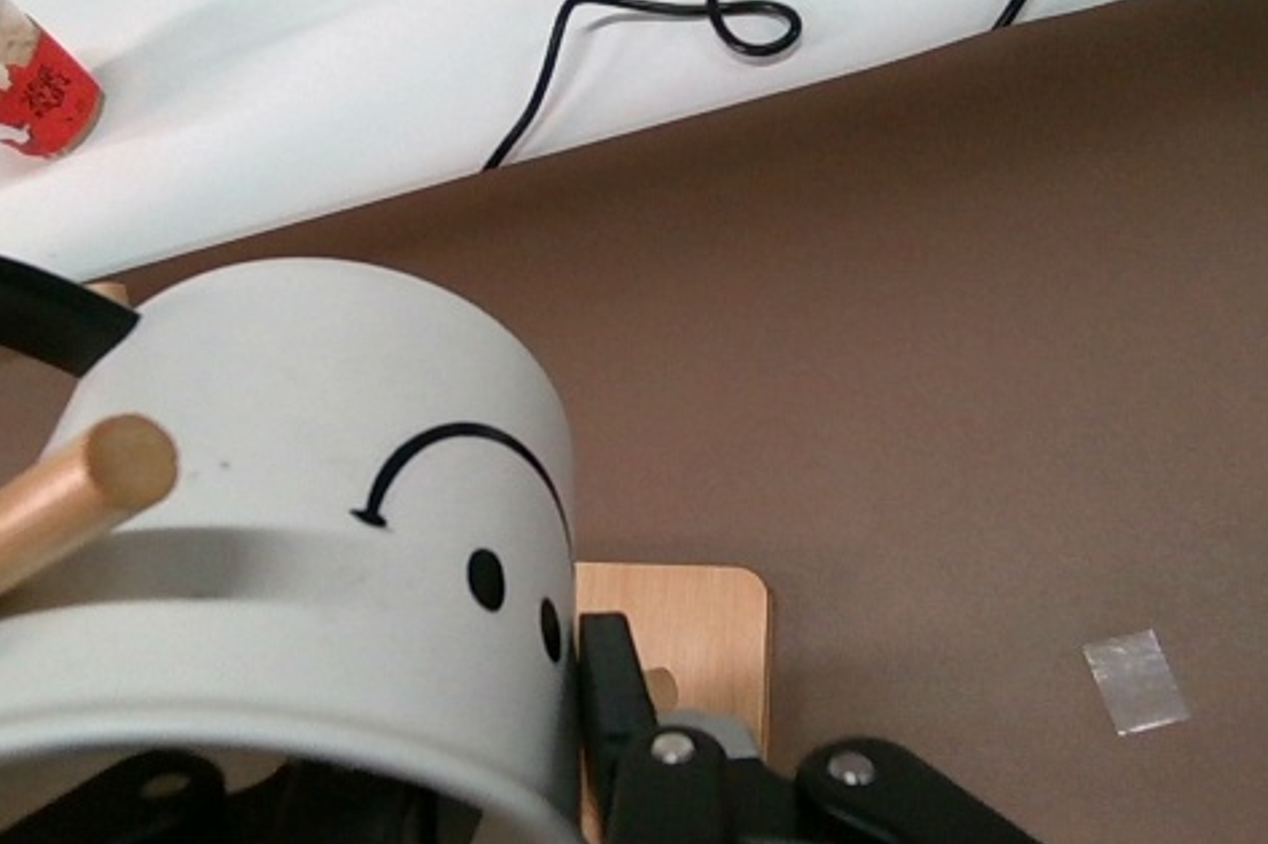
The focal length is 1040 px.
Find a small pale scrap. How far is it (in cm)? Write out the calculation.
Position in the image: (1129, 668)
Edges: (1102, 696), (1171, 667)
Apparent size = sqrt((1171 - 1102)^2 + (696 - 667)^2) = 75 px
Physical size: about 2.5 cm
Depth = focal length * physical size / apparent size = 1040 * 2.5 / 75 = 34.7 cm
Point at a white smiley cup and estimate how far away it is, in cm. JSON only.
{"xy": [344, 593], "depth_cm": 11.3}
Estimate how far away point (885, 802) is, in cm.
10.5
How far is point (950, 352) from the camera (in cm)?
42.2
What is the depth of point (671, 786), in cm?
11.1
